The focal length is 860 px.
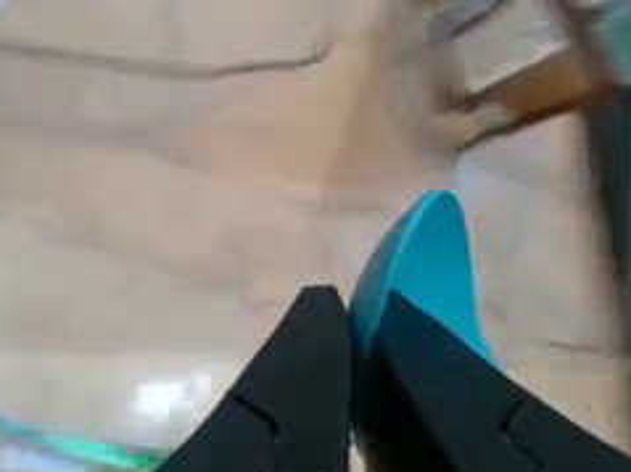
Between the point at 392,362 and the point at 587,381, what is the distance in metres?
0.513

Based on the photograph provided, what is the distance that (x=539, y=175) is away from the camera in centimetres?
59.1

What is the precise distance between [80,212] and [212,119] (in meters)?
0.091

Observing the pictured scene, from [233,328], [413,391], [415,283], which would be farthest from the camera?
[233,328]

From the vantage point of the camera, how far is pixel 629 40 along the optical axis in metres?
0.477

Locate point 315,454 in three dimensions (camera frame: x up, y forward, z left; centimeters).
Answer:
(-1.6, 6.6, 0.0)

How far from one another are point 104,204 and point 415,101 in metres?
0.211

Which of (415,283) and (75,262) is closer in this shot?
(415,283)

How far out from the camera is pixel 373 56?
20.18 inches

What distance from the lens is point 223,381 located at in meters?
0.392

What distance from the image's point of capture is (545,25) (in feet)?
1.454

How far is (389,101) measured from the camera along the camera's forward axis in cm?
51.1

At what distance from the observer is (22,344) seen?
33.6 cm

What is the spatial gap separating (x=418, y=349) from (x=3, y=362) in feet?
0.913

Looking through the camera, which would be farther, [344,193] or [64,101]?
[344,193]

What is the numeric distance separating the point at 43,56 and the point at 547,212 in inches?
13.97

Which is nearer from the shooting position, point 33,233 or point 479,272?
point 33,233

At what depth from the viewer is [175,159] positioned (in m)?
0.405

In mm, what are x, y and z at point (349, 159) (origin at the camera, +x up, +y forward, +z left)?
(43, 480, -18)

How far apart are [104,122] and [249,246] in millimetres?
93

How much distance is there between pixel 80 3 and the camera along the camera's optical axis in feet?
1.283

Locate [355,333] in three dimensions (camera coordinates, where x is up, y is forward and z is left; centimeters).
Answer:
(-1.0, 9.3, -0.4)

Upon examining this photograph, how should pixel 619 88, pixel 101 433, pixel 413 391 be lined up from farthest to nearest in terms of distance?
pixel 619 88
pixel 101 433
pixel 413 391
